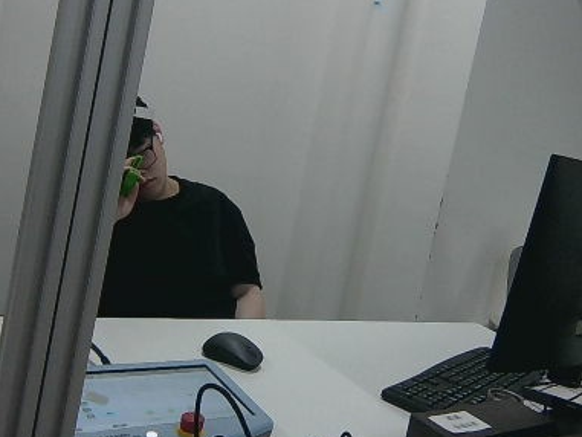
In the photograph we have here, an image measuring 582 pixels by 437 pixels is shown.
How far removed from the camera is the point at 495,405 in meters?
1.080

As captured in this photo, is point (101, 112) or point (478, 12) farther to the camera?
point (478, 12)

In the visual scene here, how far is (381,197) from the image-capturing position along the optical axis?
2555 mm

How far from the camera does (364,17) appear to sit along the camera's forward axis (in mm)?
2744

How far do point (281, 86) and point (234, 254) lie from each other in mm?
1086

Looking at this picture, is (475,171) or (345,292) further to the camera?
(345,292)

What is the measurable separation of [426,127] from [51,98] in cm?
202.2

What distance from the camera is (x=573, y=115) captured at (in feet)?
8.493

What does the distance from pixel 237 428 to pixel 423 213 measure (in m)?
1.575

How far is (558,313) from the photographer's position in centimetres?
105.9

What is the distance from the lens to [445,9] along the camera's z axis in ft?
7.849

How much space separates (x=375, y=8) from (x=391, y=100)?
13.58 inches

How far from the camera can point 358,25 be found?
107.89 inches

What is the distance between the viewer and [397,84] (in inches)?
99.92

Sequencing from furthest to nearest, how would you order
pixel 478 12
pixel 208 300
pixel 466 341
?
1. pixel 478 12
2. pixel 208 300
3. pixel 466 341

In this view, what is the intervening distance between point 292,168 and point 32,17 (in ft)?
3.600

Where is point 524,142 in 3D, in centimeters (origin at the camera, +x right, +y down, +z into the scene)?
(83.0, -26.8, 248.2)

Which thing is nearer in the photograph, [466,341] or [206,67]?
[466,341]

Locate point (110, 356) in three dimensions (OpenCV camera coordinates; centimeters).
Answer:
(-28.2, 21.6, 114.2)

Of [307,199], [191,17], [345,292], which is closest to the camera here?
[191,17]

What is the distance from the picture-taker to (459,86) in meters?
2.316

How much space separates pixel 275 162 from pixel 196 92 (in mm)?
427

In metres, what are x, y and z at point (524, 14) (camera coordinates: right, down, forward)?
(0.799, -0.697, 2.360)
